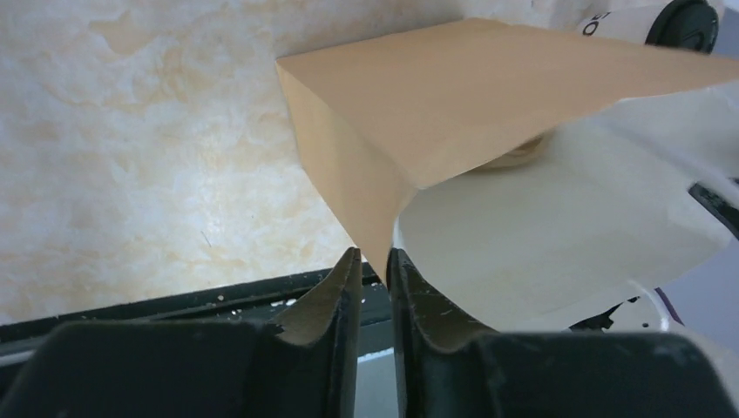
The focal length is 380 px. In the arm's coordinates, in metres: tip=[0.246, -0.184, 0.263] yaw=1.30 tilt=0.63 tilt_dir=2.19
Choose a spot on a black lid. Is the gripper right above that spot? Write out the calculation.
Black lid: pixel (683, 30)
Going straight down, the gripper lands at: (265, 137)
Gap right in the image: about 0.382 m
Gap up in the image: about 0.099 m
Image right, in the arm's axes = (cos(yaw), sin(yaw)) = (cos(1.30), sin(1.30)) = (0.267, 0.964)
Image up, in the arm's axes = (-sin(yaw), cos(yaw)) = (-0.964, 0.267)
Move = gap right * image right + gap up * image up = 0.382 * (0.267, 0.964) + 0.099 * (-0.964, 0.267) = (0.007, 0.395) m
Goal = tip + move = (0.246, -0.184) + (0.007, 0.395) = (0.253, 0.211) m
Distance to move = sqrt(0.007^2 + 0.395^2) = 0.395 m
Lined up (within 0.02 m)? 0.395 >= 0.02, so no
